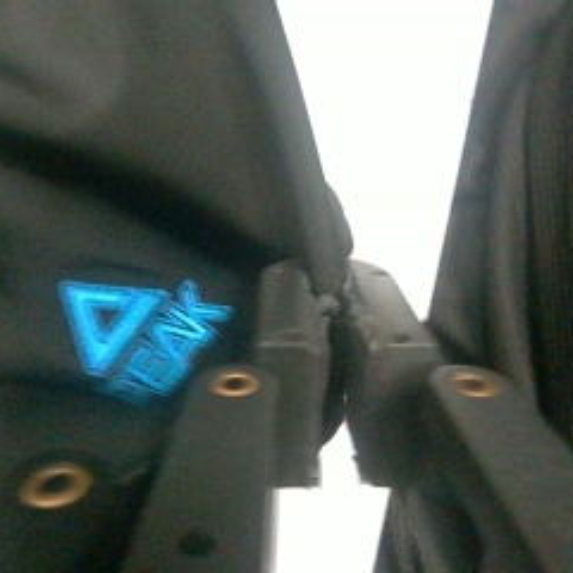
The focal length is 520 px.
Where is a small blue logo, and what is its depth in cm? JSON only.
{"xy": [142, 333], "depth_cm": 12.0}
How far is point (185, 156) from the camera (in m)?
0.130
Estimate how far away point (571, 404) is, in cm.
16.4
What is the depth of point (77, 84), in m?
0.129
